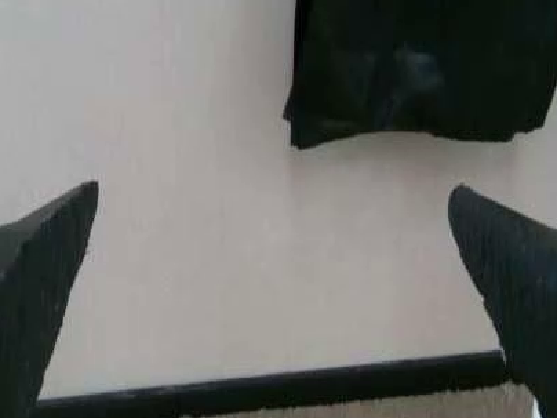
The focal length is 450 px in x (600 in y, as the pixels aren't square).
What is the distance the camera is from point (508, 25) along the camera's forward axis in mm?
493

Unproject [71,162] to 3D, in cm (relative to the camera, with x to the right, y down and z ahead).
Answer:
(-25.5, -4.3, 52.8)

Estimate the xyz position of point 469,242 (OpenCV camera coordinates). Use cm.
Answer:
(4.9, 0.6, 11.9)

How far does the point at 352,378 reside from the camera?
2.358ft

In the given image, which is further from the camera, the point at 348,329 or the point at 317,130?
the point at 348,329

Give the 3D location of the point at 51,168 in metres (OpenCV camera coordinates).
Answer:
(-0.279, -0.037, 0.527)

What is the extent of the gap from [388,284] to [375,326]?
5.7 centimetres

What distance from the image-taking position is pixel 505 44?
50.2 centimetres

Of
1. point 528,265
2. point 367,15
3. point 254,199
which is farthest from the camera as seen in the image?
point 254,199

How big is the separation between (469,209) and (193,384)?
2.042 feet

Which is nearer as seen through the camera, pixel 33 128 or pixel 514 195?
pixel 33 128

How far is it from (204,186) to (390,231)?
0.858ft

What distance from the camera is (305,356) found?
692 mm

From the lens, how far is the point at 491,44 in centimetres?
50.1

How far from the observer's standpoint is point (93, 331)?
620mm

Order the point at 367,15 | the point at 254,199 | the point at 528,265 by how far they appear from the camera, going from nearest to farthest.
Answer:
1. the point at 528,265
2. the point at 367,15
3. the point at 254,199

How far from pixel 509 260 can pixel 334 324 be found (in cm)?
58.9

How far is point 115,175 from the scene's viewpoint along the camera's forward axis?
0.545 meters

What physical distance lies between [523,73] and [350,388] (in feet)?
1.363

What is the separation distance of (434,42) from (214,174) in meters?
0.279

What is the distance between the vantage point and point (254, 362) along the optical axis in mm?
682

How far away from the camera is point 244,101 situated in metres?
0.538

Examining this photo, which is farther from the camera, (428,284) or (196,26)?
(428,284)
